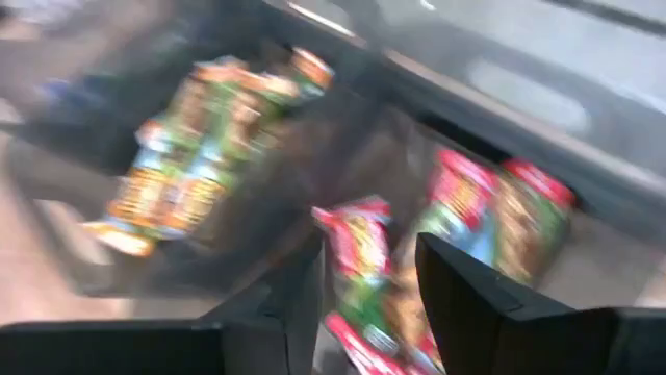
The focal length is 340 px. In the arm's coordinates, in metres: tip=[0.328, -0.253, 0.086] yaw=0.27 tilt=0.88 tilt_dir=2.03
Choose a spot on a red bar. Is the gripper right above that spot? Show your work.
Red bar: pixel (358, 255)
Going straight down, the gripper lands at: (390, 294)
Gap right in the image ≈ -0.016 m
Gap up in the image ≈ 0.020 m
Image right, in the arm's axes = (cos(yaw), sin(yaw)) = (cos(0.27), sin(0.27)) = (0.964, 0.267)
Image up, in the arm's axes = (-sin(yaw), cos(yaw)) = (-0.267, 0.964)
Move = gap right × image right + gap up × image up = -0.016 × (0.964, 0.267) + 0.020 × (-0.267, 0.964) = (-0.021, 0.015) m
Goal = tip + move = (0.328, -0.253) + (-0.021, 0.015) = (0.307, -0.238) m
Distance to move = √((-0.021)² + 0.015²) = 0.026 m
Lined up (within 0.02 m)? 0.026 ≥ 0.02, so no
